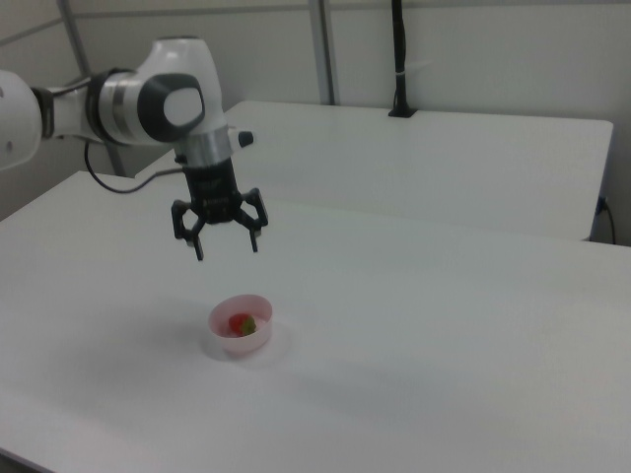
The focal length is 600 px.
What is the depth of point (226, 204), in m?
0.947
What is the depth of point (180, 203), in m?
0.956
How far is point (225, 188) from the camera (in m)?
0.920
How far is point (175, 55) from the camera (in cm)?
81.6
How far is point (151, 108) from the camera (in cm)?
77.0
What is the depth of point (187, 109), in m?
0.807
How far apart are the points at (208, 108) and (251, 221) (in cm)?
20.3
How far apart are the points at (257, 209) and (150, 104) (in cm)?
25.5
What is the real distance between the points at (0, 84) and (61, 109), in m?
0.191
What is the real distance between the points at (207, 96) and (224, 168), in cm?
11.4
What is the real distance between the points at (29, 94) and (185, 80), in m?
0.232
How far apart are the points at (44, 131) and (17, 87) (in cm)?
15.8
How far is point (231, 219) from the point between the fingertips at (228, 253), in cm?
6.8
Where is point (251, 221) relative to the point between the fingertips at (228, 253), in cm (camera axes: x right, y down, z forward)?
4.1, -5.4, -1.6
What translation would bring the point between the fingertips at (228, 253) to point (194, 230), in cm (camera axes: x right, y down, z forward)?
-4.9, -3.9, -3.3
